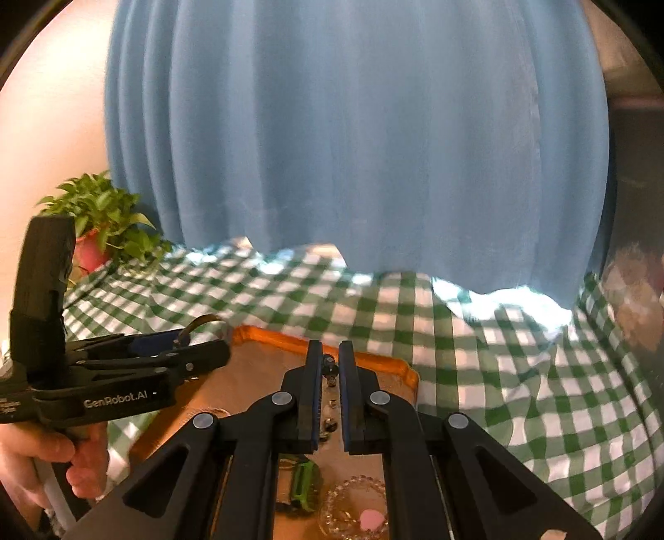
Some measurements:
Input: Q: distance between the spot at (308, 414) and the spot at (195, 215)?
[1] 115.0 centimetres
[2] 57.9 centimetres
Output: [2] 57.9 centimetres
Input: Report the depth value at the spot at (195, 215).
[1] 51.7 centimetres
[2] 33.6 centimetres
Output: [1] 51.7 centimetres
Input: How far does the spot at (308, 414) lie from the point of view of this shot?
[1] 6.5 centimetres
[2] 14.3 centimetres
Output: [1] 6.5 centimetres
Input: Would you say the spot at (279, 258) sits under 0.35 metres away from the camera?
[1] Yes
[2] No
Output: [2] No
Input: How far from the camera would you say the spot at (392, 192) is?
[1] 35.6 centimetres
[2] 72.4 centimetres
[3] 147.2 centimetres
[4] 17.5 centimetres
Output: [1] 35.6 centimetres
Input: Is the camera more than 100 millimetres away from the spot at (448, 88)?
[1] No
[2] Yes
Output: [2] Yes
